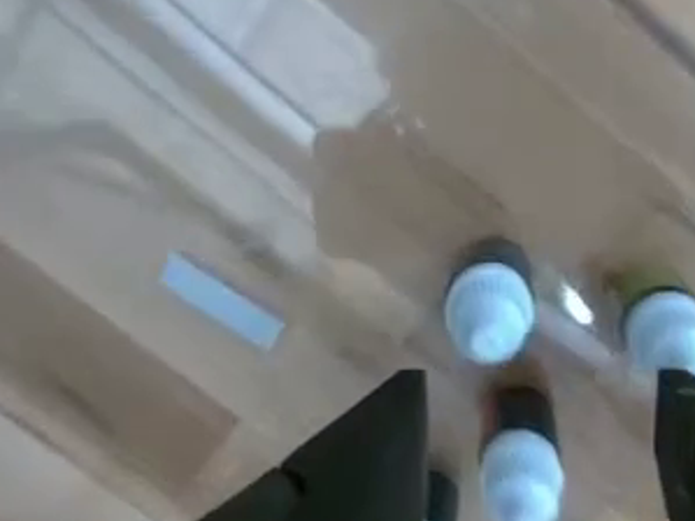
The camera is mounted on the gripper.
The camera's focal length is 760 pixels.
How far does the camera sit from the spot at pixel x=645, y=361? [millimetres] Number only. 143
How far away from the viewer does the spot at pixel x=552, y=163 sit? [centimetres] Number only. 17.5
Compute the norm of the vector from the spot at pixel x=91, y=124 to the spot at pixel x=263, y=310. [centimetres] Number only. 6.1
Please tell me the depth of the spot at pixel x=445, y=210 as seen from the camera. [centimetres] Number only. 18.3
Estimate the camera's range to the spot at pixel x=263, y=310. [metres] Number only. 0.199
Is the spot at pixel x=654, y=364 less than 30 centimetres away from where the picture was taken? yes
